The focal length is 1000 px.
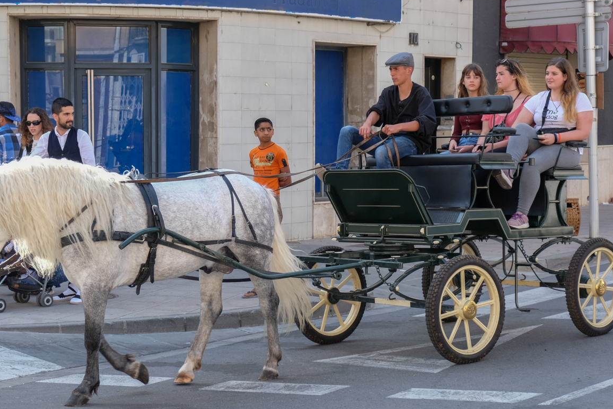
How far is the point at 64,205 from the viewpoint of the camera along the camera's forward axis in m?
5.89

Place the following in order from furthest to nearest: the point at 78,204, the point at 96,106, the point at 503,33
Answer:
1. the point at 503,33
2. the point at 96,106
3. the point at 78,204

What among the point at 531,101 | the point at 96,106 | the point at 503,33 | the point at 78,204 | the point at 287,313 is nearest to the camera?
the point at 78,204

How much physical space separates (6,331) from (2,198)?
293 centimetres

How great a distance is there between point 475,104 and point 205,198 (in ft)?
7.83

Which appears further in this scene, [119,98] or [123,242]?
[119,98]

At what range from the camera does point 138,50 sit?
13.9 metres

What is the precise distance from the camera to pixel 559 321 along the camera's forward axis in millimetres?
9071

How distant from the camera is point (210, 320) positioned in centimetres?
696

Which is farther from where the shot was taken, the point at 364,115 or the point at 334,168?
the point at 364,115

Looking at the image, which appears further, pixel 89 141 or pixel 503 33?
pixel 503 33

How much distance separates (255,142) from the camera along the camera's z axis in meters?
14.4

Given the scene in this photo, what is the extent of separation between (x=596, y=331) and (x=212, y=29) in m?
7.67

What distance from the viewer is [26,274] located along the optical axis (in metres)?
9.59

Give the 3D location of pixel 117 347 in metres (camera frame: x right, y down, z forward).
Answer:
(-1.53, 1.17, 8.06)

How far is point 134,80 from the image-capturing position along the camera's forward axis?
1393cm

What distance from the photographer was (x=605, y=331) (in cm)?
831

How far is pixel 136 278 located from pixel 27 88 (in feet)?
26.7

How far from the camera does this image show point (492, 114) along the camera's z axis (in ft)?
27.6

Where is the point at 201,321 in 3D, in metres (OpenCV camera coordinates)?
(-0.73, 0.80, 6.86)

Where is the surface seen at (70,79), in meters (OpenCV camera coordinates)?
(-3.23, -1.70, 13.56)

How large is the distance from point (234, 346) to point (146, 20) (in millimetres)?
6738

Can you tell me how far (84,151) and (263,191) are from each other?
115 inches
